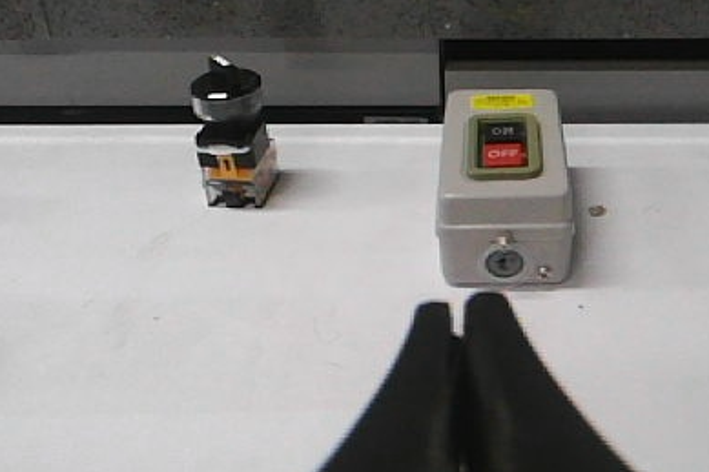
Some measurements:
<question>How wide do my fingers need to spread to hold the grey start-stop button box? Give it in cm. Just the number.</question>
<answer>6</answer>
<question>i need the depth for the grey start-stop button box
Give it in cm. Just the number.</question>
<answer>38</answer>
